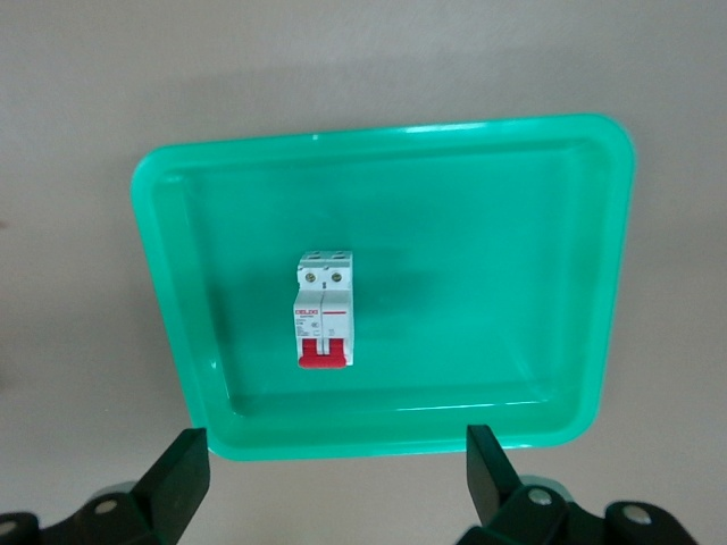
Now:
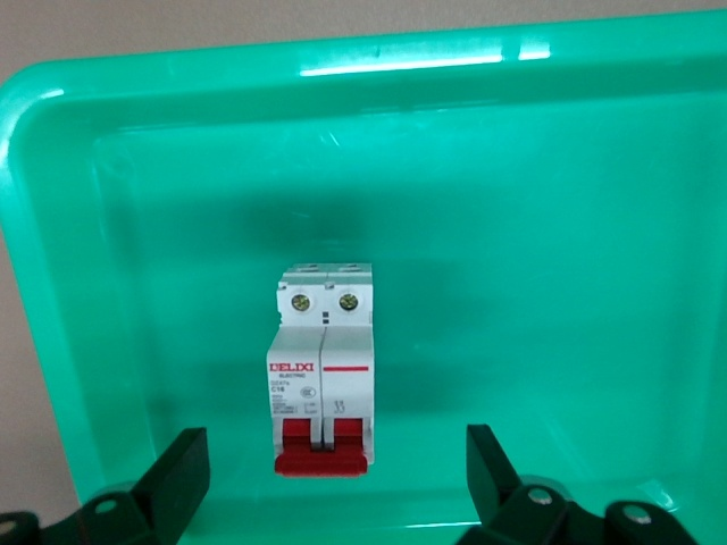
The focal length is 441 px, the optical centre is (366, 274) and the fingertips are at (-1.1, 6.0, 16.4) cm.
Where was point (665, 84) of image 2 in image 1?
[529, 147]
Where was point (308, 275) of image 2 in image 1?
[314, 261]
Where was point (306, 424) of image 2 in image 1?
[314, 341]
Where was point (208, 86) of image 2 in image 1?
[254, 158]
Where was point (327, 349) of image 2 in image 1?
[325, 302]
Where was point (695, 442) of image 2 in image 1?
[557, 359]
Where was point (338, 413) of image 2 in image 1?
[330, 336]
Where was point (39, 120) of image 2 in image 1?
[158, 177]
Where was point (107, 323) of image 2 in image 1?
[195, 285]
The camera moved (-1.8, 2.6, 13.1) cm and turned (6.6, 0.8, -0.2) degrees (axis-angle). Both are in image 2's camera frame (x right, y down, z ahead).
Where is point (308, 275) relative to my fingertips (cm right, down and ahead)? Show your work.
In image 1: (314, 261)
Lens distortion: small
With the camera's turn undone = (314, 261) rotated by (-6.6, -0.8, 0.2) degrees = (308, 312)
Disparity in y = 312 - 275 = 37 px
Pixels from centre = 312 - 274 = 38 px
Depth = (focal length * move down - pixels from centre * move ahead) / disparity = (441 * 2.6 - 38 * 13.1) / 37 = (1146.6 - 497.8) / 37 = 648.8 / 37 = 17.5 cm
Right of the camera = (x - centre x) * depth / focal length = (308 - 366) * 17.5 / 441 = -2.3 cm
Down from the camera = (y - centre y) * depth / focal length = (275 - 274) * 17.5 / 441 = 0.0 cm
From the fingertips = (right, down, depth) - fingertips = (-2.3, 0.0, 17.5) - (-1.1, 6.0, 16.4) = (-1.2, -6.0, 1.1) cm
Between the fingers? no
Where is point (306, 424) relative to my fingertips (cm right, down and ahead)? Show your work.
In image 1: (314, 341)
Lens distortion: small, but the shift is too small to rely on once the turn is undone
Depth by eye: about 15.2 cm
Right of the camera = (x - centre x) * depth / focal length = (306 - 366) * 15.2 / 441 = -2.1 cm
Down from the camera = (y - centre y) * depth / focal length = (424 - 274) * 15.2 / 441 = 5.2 cm
From the fingertips = (right, down, depth) - fingertips = (-2.1, 5.2, 15.2) - (-1.1, 6.0, 16.4) = (-1.0, -0.8, -1.2) cm
Between the fingers? yes
